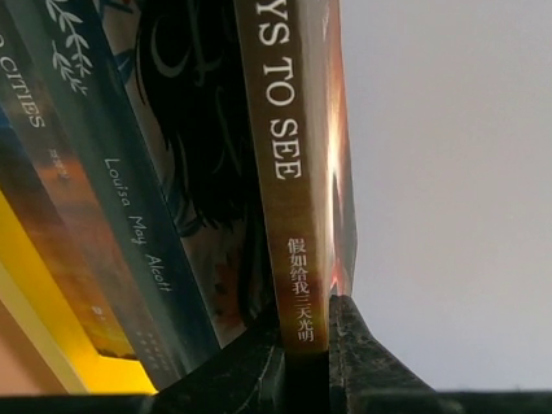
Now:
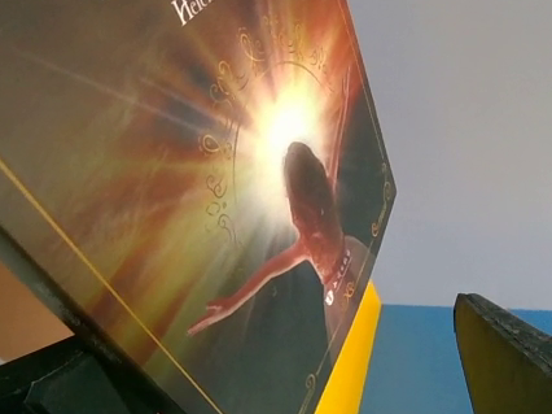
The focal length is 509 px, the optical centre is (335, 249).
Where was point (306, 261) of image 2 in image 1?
moved
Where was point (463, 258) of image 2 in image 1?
[399, 353]
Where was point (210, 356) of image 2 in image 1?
moved
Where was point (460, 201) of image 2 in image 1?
[403, 295]
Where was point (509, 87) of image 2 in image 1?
[458, 193]
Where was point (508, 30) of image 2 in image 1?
[462, 142]
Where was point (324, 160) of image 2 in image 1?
moved
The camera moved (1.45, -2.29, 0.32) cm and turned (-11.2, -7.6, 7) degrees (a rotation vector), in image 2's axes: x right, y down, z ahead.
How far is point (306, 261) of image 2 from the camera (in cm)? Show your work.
In image 1: it moved, so can't triangulate
Depth: about 16.1 cm
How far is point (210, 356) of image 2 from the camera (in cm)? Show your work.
In image 1: it moved, so can't triangulate
Depth: about 11.8 cm
